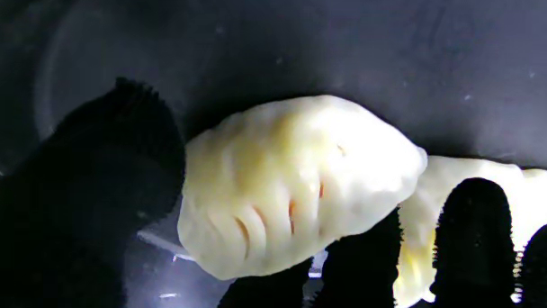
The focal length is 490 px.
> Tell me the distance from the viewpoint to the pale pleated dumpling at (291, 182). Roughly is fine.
Estimated at 11 cm.
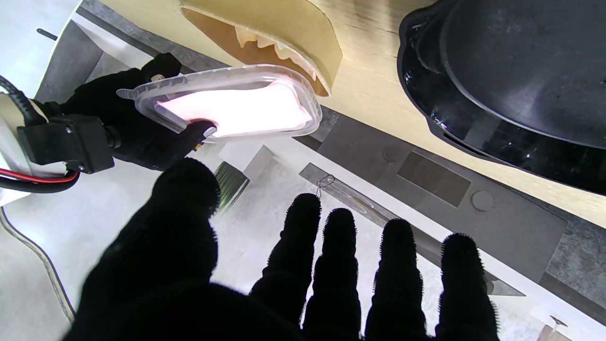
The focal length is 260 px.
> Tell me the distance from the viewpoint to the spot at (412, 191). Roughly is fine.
Estimated at 47 cm.
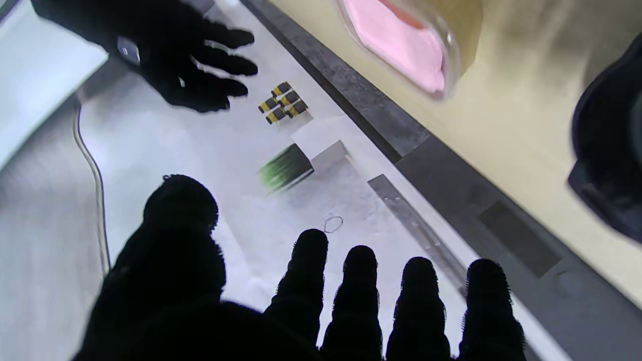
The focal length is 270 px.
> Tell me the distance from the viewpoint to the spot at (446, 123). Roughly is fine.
Estimated at 35 cm.
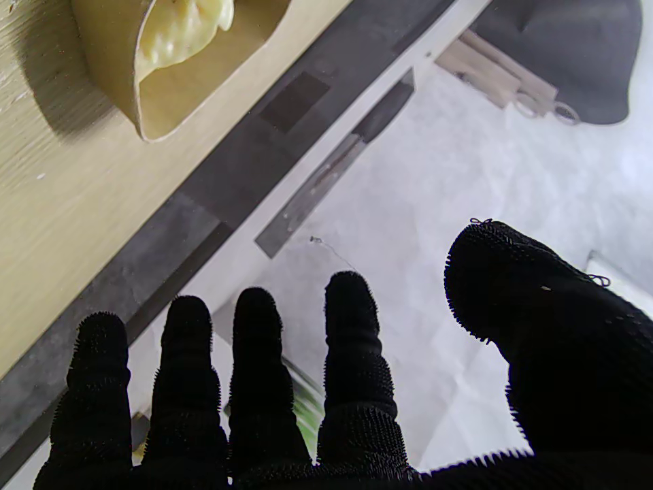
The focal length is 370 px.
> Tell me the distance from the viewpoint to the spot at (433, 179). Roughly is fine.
Estimated at 59 cm.
